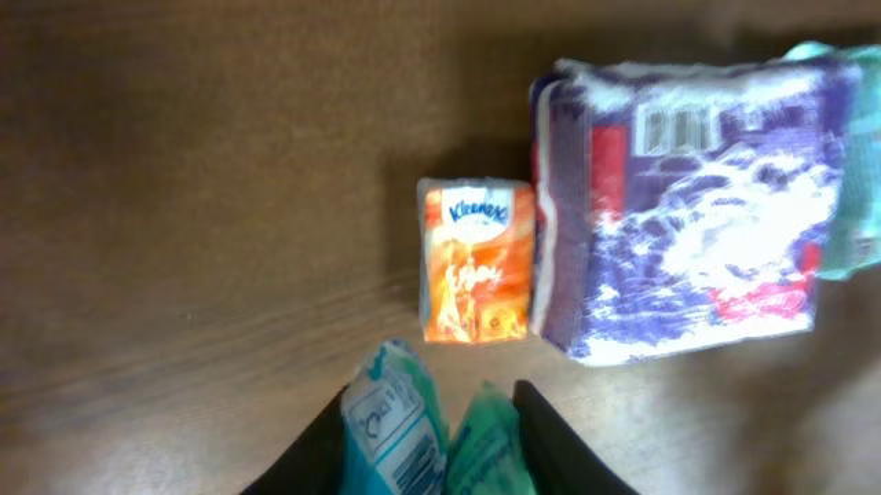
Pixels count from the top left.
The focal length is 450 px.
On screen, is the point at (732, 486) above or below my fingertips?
below

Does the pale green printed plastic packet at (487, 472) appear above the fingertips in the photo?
no

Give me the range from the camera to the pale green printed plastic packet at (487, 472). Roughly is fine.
7 cm

